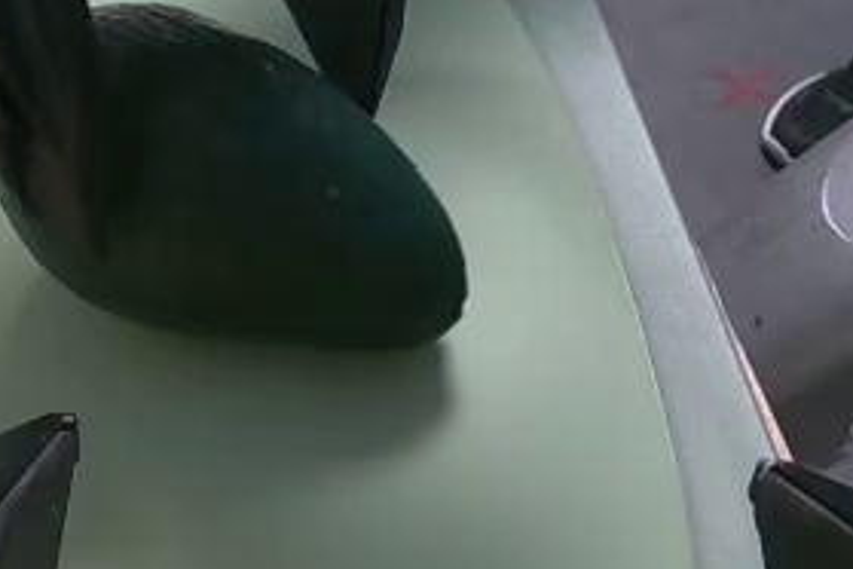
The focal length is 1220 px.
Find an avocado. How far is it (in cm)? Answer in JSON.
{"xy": [264, 215], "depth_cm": 21.2}
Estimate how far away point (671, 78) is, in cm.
124.8
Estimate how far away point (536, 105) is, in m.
0.287
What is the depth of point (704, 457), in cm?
22.9
